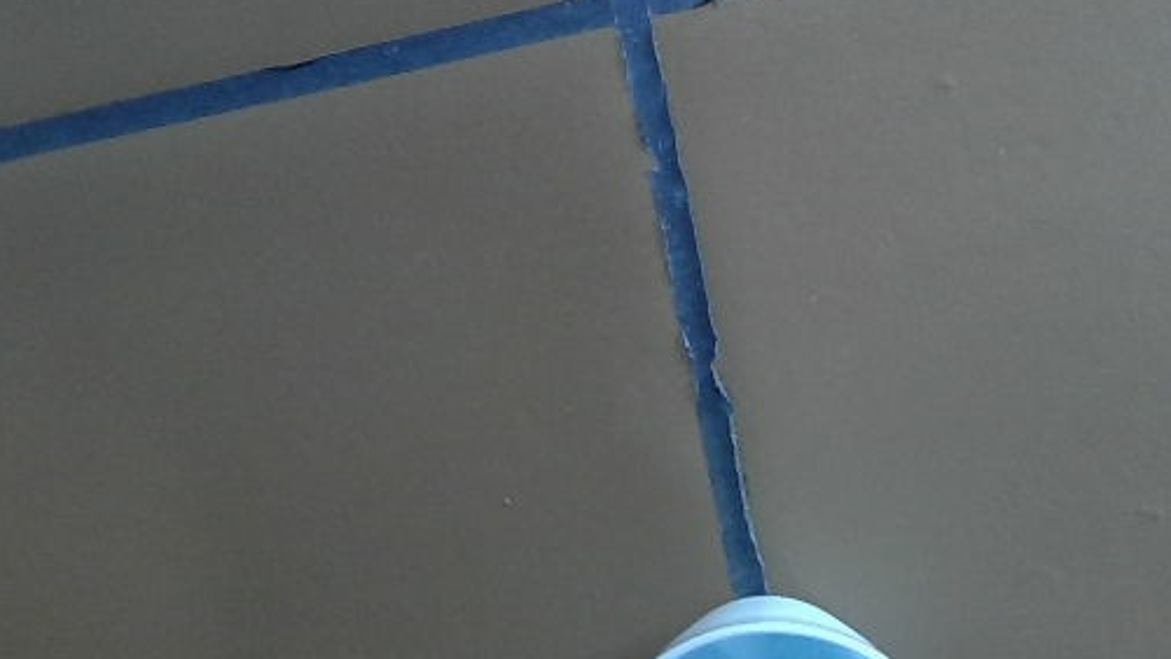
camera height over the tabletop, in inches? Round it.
12 in
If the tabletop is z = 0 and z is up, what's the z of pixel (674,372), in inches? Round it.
0 in
